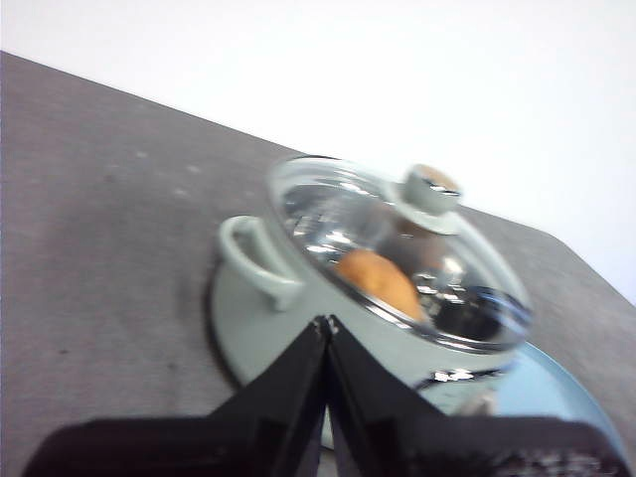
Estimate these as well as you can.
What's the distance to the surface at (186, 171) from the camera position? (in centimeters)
59.8 cm.
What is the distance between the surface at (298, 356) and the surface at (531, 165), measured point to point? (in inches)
40.7 in.
